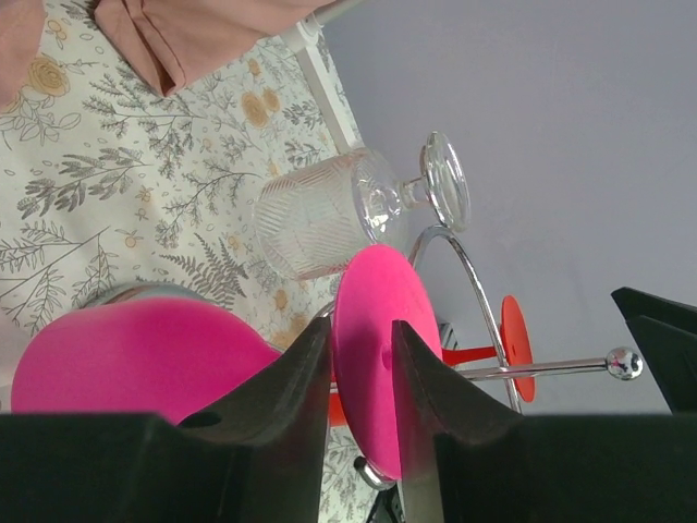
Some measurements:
camera-to-point at 548,235 minus camera-to-point at 663,437, in inches? Number only.
=> 29.1
Estimate how far the point at 548,235 lies from the point at 315,262 in the physical scene. In inches, please. Number only.
=> 23.8
Camera distance of the point at 315,262, in inches? Number only.
=> 11.2
How far is the point at 525,130 from me, looking through this camera, in inches? Number only.
=> 28.2
Report the depth value at the point at 74,325. In inches, please. Number only.
=> 8.0
Depth ordering question: the point at 427,282 in front of the point at 567,93 relative to the camera?
=> no
